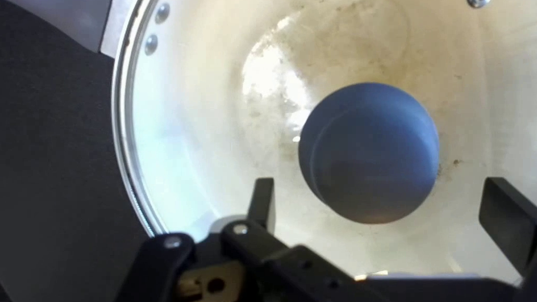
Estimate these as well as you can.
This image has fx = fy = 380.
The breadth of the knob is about 6.3 cm.
